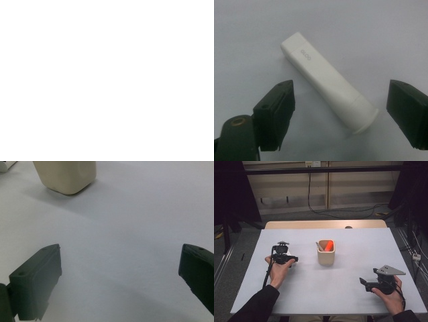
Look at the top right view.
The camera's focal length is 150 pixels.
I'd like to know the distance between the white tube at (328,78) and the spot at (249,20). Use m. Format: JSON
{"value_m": 0.097}
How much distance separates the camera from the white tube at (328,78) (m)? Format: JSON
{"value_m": 0.103}
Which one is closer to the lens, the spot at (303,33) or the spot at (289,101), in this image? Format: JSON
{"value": "spot at (289,101)"}
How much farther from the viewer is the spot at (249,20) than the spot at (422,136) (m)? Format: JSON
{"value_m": 0.070}
